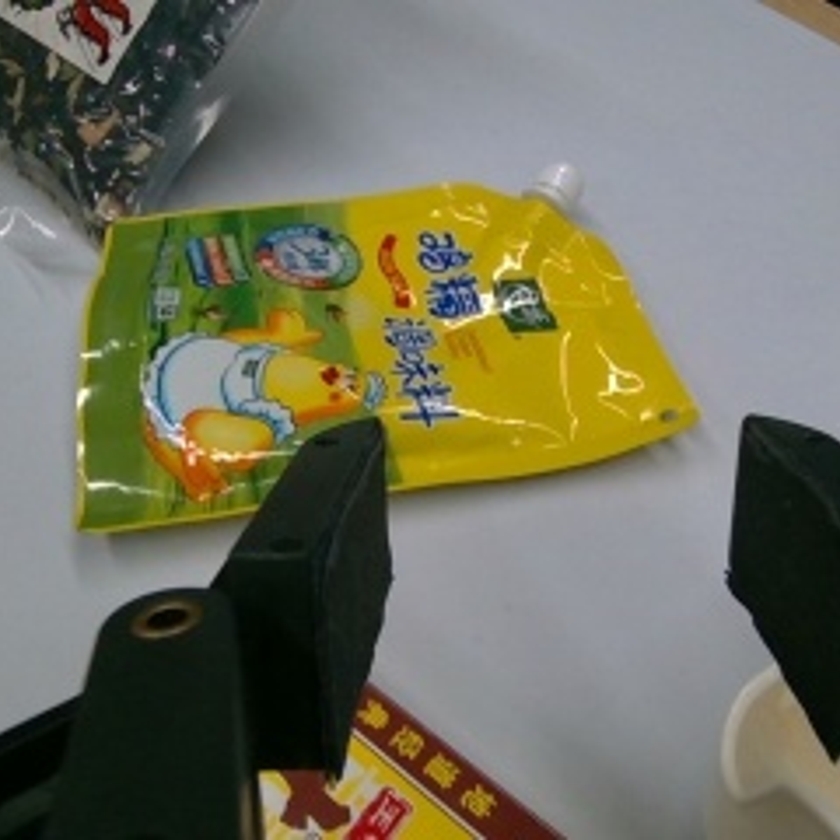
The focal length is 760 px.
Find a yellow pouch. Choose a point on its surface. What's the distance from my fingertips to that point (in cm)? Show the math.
Where the fingertips would meet: at (556, 464), depth: about 11.2 cm
Yellow pouch: at (428, 306), depth: about 29.8 cm
Ahead = object depth - fingertip depth = 29.8 - 11.2 = 18.6 cm
Right of the fingertips: about -3.5 cm
Down from the fingertips: about -5.1 cm
Distance = sqrt(ahead^2 + right^2 + down^2) = sqrt(18.6^2 + (-3.5)^2 + (-5.1)^2) = 19.6 cm
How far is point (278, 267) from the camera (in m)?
0.295
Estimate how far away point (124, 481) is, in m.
0.237
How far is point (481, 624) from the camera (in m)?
0.228
